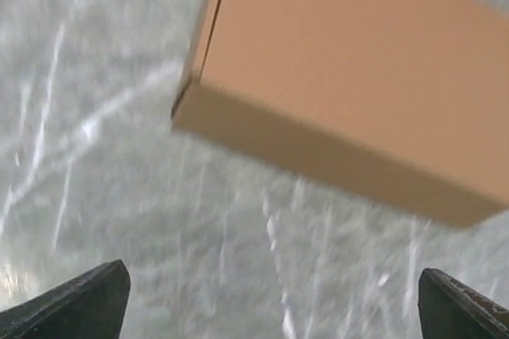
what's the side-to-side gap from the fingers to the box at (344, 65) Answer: Right: 1.5 in
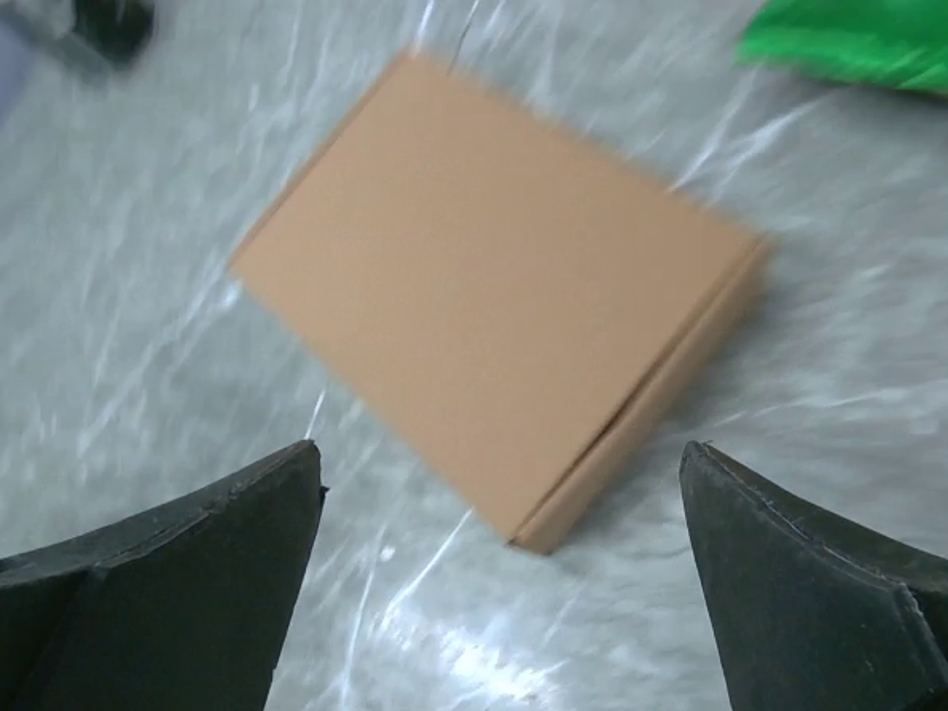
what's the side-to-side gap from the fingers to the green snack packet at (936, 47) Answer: Right: 7.6 in
